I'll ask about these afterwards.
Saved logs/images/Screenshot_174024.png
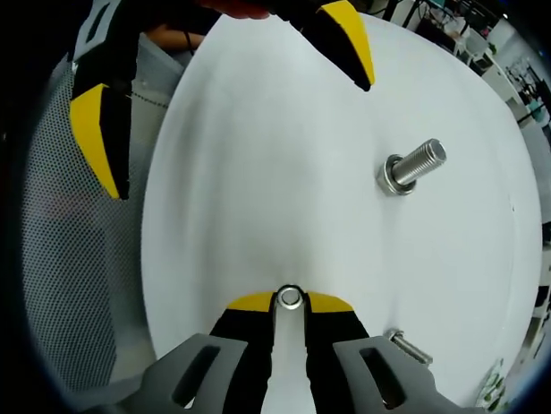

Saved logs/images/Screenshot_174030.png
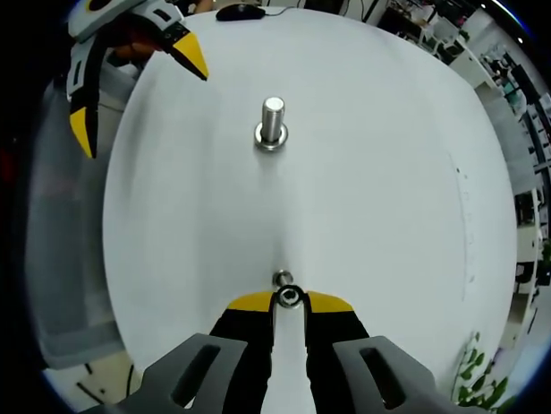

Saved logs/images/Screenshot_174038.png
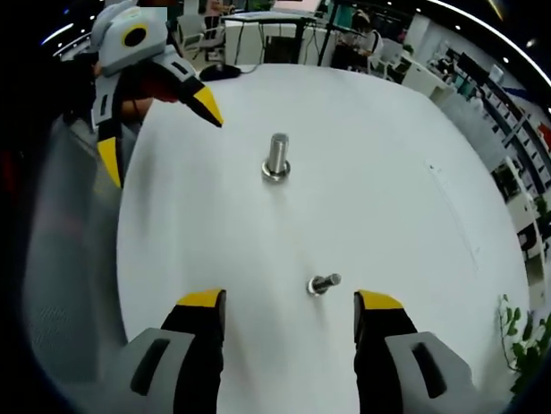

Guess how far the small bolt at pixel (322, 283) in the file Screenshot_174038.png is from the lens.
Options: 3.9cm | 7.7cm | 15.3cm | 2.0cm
15.3cm
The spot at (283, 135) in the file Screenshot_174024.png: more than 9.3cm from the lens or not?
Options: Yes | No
Yes
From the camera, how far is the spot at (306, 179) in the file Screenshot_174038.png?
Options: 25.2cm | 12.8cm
25.2cm
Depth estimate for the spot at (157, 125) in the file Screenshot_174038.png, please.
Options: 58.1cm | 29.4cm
29.4cm
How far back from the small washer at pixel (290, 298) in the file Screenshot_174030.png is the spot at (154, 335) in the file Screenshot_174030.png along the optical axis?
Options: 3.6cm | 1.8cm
3.6cm
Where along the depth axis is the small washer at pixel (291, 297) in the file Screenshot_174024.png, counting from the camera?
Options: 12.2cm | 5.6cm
12.2cm
